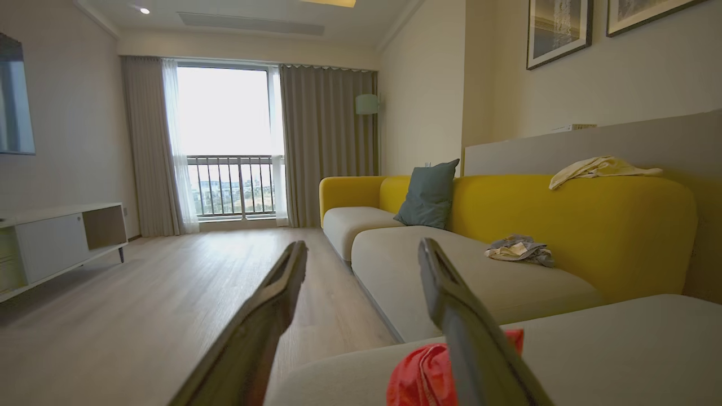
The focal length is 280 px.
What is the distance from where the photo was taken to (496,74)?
6.785ft

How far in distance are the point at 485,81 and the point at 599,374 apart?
6.907 ft

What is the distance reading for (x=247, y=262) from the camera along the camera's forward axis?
87.16 inches

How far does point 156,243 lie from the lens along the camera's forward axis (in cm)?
289.1

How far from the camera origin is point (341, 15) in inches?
113.50

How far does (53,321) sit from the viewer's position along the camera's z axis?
1.304m

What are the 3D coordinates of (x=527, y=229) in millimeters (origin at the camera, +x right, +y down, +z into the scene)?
(679, 108, 1132)

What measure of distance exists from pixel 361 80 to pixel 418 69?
120.8 cm

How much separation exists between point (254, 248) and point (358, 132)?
204.2 centimetres

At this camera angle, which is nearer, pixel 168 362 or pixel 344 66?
pixel 168 362

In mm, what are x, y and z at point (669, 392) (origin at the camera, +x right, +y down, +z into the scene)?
(443, 270, 372)

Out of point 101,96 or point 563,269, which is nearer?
point 563,269

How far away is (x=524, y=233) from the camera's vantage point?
1.145m

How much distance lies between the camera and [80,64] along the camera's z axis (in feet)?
7.503

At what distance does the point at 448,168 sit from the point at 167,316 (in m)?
1.692

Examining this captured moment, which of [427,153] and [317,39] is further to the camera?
[317,39]

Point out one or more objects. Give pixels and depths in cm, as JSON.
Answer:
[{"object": "seat", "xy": [620, 350], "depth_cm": 47.9}, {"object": "low white cabinet", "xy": [57, 243], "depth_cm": 153.6}, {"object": "yellow-backed sofa", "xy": [564, 225], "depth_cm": 99.0}, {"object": "teal pillow", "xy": [429, 194], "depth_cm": 169.7}, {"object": "clothing", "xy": [422, 375], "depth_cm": 27.9}]

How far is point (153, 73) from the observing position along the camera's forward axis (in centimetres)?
302.3
